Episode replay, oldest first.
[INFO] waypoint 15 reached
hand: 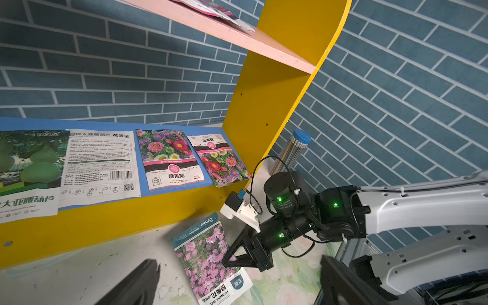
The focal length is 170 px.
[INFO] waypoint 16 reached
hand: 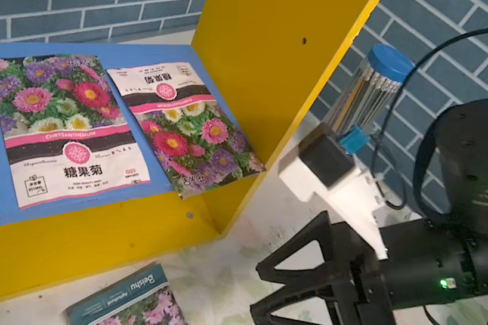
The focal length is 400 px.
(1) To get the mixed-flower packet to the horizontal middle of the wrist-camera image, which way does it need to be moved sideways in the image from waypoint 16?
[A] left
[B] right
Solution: [B]
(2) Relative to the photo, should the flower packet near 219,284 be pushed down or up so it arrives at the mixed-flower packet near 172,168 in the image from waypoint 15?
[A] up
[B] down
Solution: [A]
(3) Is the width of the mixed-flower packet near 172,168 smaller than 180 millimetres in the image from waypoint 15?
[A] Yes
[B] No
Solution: [A]
